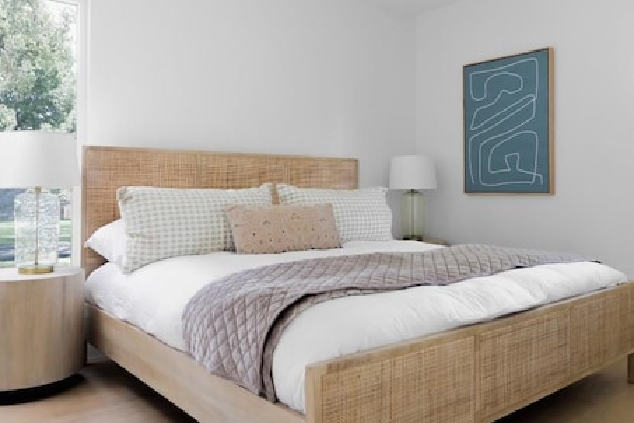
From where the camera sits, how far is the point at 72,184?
2703 millimetres

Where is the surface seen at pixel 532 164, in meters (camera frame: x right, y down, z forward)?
(1.52, -0.33, 3.80)

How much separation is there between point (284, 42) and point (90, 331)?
7.42 feet

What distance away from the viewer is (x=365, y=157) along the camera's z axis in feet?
14.6

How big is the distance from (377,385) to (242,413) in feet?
1.45

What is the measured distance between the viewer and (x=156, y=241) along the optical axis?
8.92ft

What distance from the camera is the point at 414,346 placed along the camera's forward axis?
1.64m

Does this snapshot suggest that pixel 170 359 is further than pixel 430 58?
No

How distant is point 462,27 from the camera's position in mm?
4263

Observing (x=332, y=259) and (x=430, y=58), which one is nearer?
(x=332, y=259)

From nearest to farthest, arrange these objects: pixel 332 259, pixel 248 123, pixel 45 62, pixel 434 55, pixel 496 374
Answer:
pixel 496 374 → pixel 332 259 → pixel 45 62 → pixel 248 123 → pixel 434 55

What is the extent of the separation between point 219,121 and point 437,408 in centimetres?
250

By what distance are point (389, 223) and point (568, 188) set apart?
1236 mm

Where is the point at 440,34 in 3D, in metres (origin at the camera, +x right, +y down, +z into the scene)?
(1.02, -1.47, 4.47)

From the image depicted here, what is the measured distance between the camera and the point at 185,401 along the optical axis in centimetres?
207

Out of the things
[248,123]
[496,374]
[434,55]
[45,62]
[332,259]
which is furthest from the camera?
[434,55]

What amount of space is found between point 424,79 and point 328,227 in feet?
6.99

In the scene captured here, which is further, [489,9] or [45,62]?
[489,9]

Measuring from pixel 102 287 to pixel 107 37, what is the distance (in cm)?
141

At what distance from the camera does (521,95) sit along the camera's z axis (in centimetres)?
384

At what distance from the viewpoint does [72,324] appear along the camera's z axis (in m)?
2.74

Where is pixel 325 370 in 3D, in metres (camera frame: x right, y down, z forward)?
(0.02, 0.40, 1.44)

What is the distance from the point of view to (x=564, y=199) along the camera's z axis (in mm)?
3647
